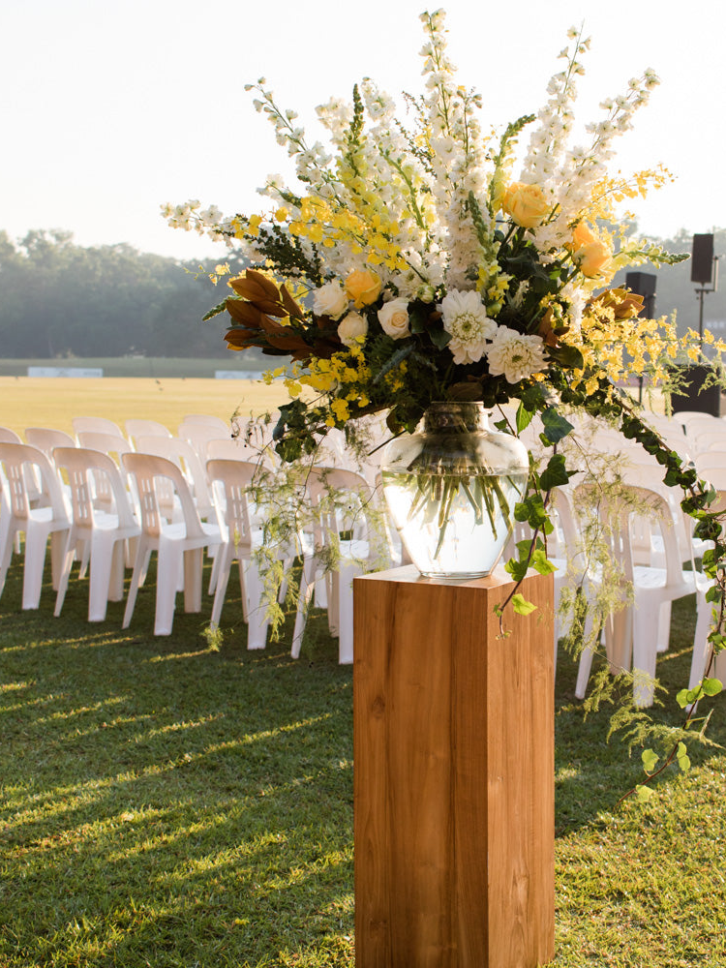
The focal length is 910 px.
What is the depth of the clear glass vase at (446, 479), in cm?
170.8
